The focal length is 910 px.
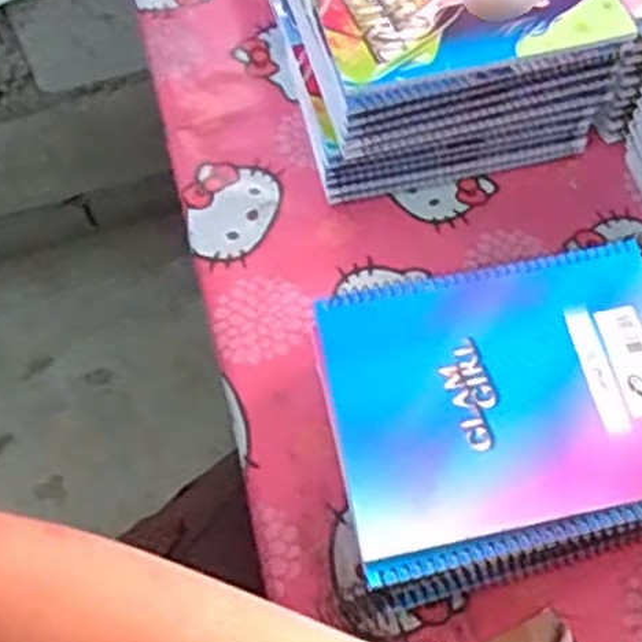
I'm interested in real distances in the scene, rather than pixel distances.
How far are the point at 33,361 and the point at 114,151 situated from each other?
0.325 meters

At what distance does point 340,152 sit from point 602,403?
23.6 centimetres

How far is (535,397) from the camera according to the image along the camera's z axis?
0.500 metres

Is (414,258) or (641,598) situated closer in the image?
(641,598)

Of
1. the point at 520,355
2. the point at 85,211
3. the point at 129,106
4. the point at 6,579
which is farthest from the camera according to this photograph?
the point at 85,211

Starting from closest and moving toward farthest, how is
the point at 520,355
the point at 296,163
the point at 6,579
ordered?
1. the point at 6,579
2. the point at 520,355
3. the point at 296,163

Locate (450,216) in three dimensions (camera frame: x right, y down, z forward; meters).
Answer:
(0.094, -0.076, 0.652)

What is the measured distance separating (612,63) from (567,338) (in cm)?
20.7

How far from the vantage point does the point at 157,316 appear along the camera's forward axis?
1.388 m

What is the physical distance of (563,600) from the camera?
1.727ft

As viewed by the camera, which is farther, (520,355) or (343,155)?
(343,155)

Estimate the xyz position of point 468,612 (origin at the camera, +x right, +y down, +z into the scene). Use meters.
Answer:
(0.084, 0.161, 0.527)

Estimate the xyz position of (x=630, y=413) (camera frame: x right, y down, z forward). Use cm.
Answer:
(16.9, 5.0, 49.2)

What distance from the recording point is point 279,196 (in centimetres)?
66.0

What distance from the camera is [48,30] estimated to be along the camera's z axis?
1.117 m

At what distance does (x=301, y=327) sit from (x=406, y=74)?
18.0 centimetres

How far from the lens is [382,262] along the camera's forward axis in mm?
634

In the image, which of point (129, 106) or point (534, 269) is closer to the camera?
point (534, 269)

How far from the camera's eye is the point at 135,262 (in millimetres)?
1465

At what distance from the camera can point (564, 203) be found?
645 millimetres

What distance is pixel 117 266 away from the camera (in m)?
1.467

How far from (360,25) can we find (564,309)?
225 mm

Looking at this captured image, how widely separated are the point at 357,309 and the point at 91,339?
925mm
